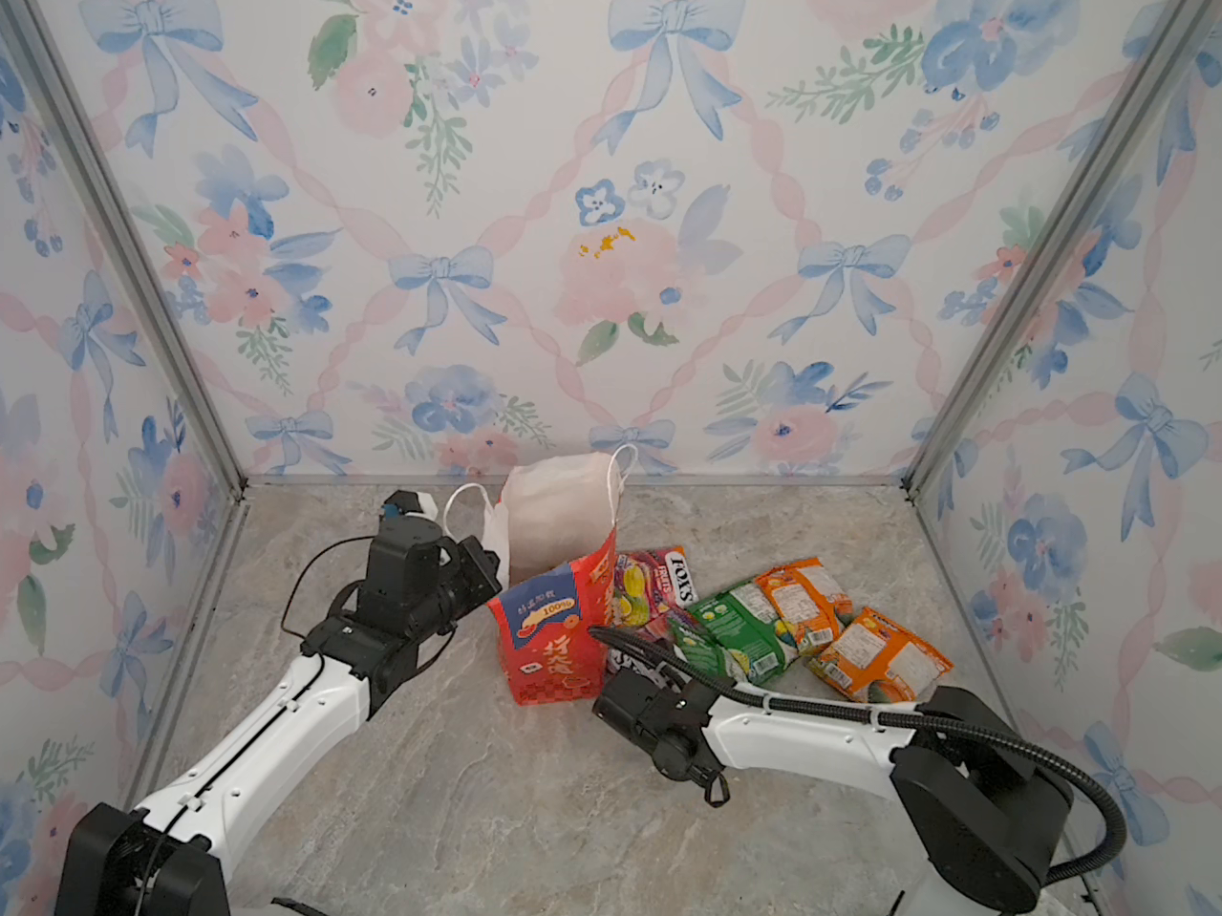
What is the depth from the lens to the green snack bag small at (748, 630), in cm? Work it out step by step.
Edge pixels: (717, 589), (780, 670)
True span ≈ 14.2 cm
Span in the image = √((780 - 717)² + (670 - 589)²) = 103 px
Focal length ≈ 710 px
Depth = focal length × true span / span in the image = 710 × 14.2 / 103 = 97.9 cm
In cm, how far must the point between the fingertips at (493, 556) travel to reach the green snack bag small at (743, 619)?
40.7
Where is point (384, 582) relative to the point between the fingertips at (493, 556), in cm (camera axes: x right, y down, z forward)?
-8.2, 2.2, -21.3
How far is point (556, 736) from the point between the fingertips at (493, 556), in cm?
27.1
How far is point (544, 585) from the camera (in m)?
0.786
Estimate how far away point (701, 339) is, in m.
1.066
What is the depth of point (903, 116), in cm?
83.6
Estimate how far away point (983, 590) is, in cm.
109.4
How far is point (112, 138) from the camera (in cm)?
84.1
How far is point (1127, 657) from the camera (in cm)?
82.4
